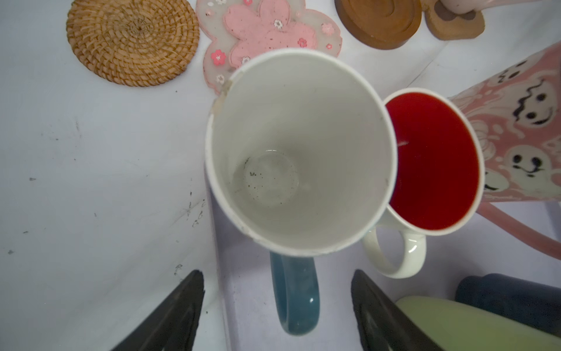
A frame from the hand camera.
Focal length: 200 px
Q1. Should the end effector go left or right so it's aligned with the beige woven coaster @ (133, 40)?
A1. I'd say left.

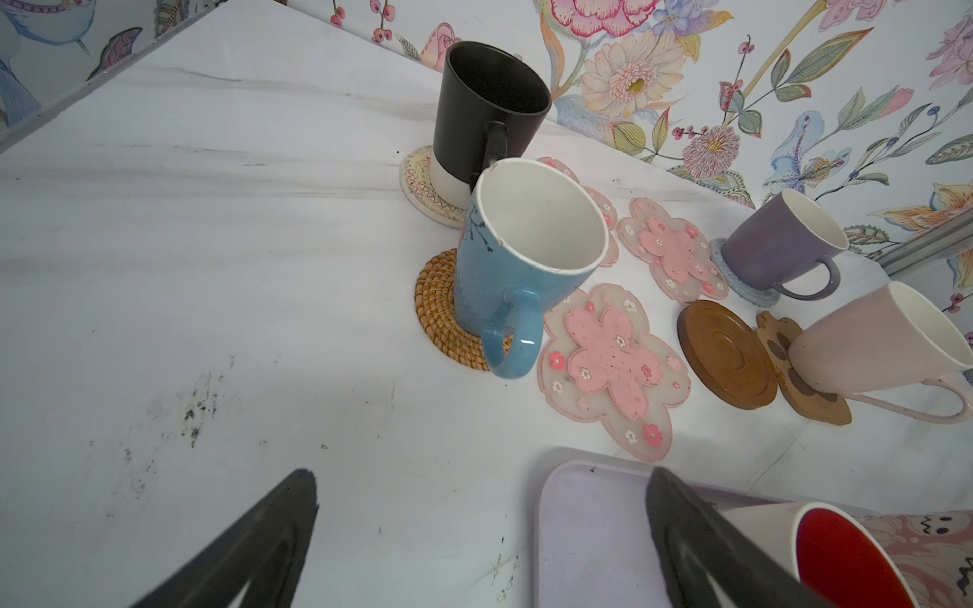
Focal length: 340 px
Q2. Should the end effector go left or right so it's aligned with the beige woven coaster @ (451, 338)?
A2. I'd say left.

